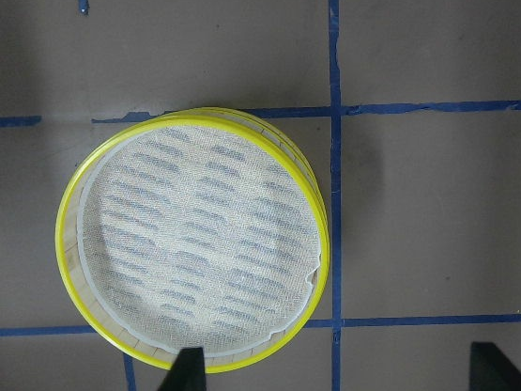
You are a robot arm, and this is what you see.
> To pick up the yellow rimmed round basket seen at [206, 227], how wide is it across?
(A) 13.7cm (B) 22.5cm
B
